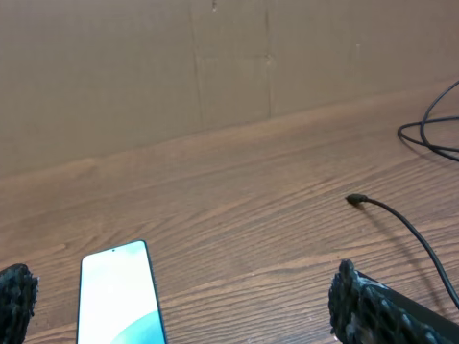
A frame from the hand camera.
Must the jaws be moved left so they line up with the phone? -> yes
Looking down the gripper's axis, how far ahead of the tips is the phone? Measure in cm. Roughly is fine. Leave out the unit. -> 12
Up or down in my own frame, to aim at the phone? -> down
